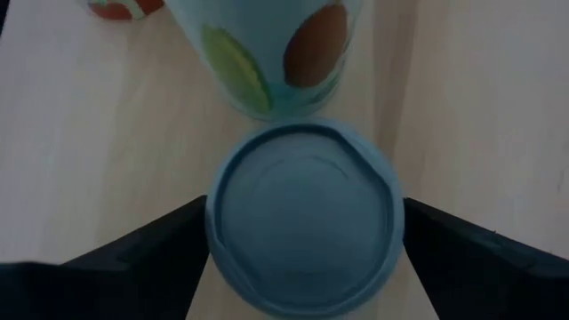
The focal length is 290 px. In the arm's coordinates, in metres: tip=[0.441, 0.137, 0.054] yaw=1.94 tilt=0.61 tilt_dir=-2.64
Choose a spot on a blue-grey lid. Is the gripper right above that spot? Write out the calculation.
Blue-grey lid: at (302, 214)
Going straight down, the gripper lands at: (313, 213)
Error right in the picture: about -0.004 m
Error up in the picture: about -0.002 m
Picture right, in the arm's axes = (cos(yaw), sin(yaw)) = (cos(1.94), sin(1.94)) = (-0.361, 0.933)
Picture up, in the arm's axes = (-sin(yaw), cos(yaw)) = (-0.933, -0.361)
Move = error right * picture right + error up * picture up = -0.004 * (-0.361, 0.933) + (-0.002) * (-0.933, -0.361) = (0.003, -0.003) m
Target = tip + move = (0.441, 0.137) + (0.003, -0.003) = (0.444, 0.134) m
Distance to move = sqrt(0.003^2 + (-0.003)^2) = 0.004 m
Lined up (within 0.02 m)? 0.004 < 0.02, so yes
